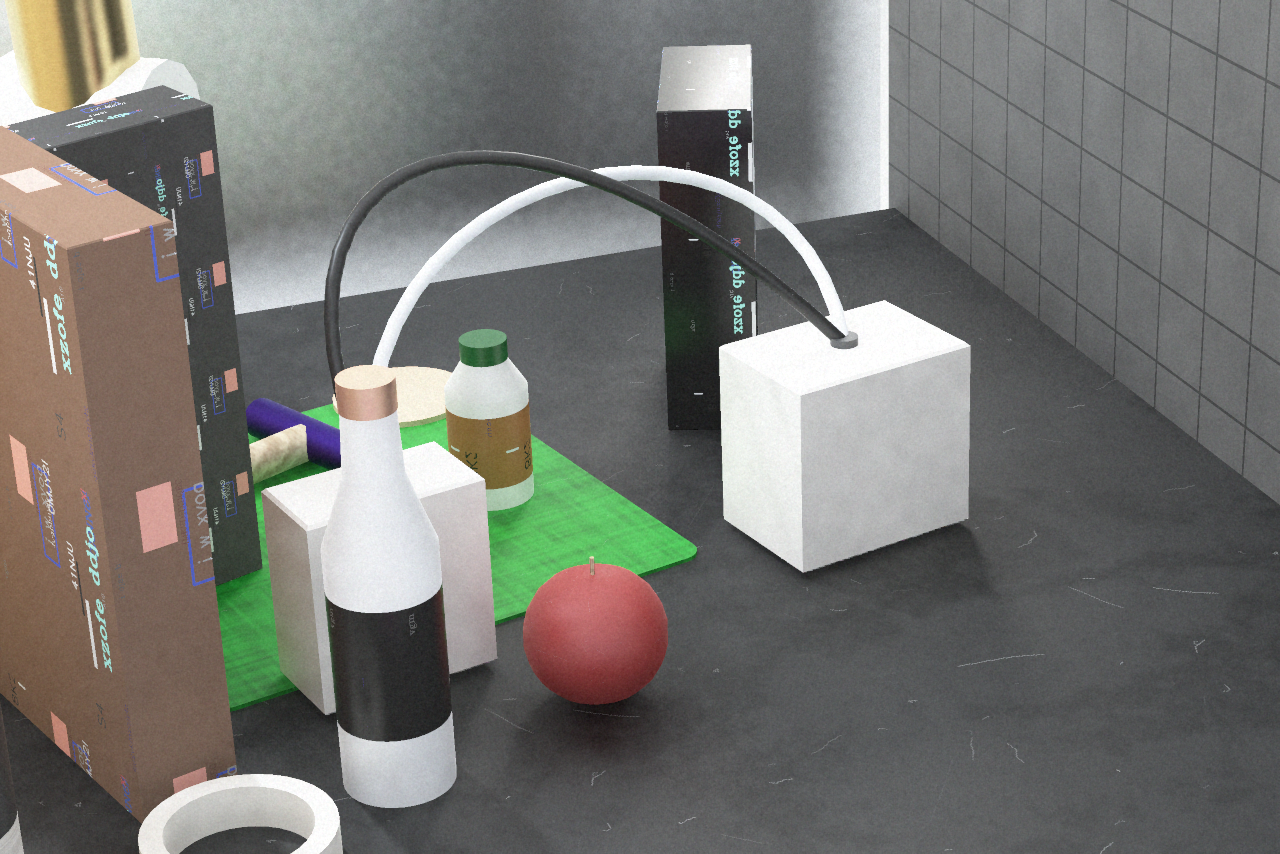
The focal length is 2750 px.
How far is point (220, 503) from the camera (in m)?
1.63
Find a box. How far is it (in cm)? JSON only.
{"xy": [103, 489], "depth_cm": 133.7}
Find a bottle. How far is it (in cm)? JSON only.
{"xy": [385, 609], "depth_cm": 137.5}
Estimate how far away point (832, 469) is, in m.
1.62
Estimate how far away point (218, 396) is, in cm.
160.8
